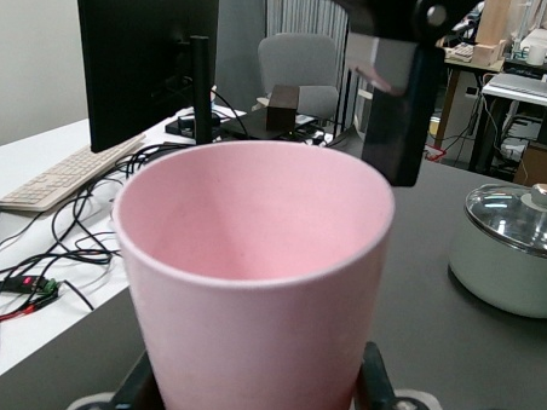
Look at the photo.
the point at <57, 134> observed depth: 135 cm
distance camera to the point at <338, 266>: 9 cm
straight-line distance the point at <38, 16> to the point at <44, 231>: 180 cm
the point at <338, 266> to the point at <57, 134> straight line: 142 cm
